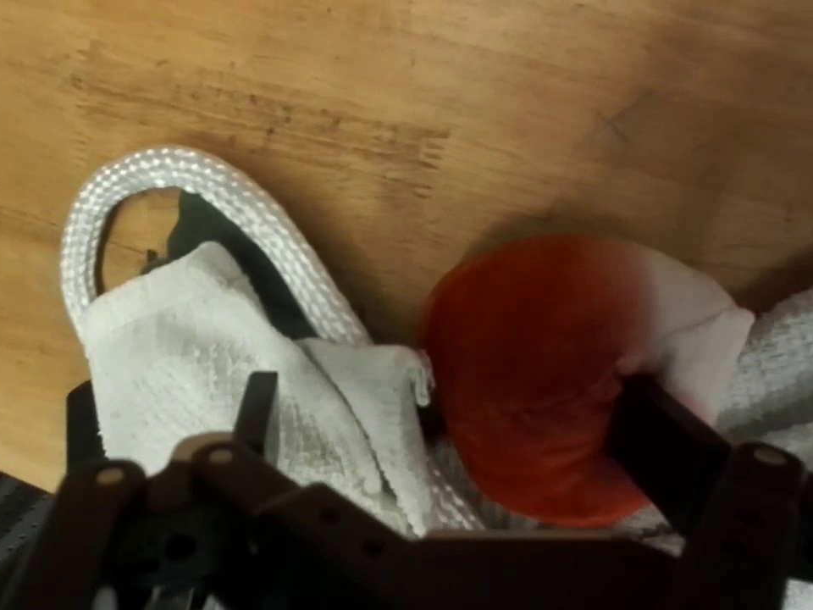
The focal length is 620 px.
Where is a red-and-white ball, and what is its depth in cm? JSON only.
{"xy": [530, 339], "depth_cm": 16.3}
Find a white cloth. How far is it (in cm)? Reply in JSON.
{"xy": [166, 347], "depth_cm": 21.3}
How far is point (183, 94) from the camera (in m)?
0.216
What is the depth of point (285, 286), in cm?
21.0
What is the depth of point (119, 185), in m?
0.228
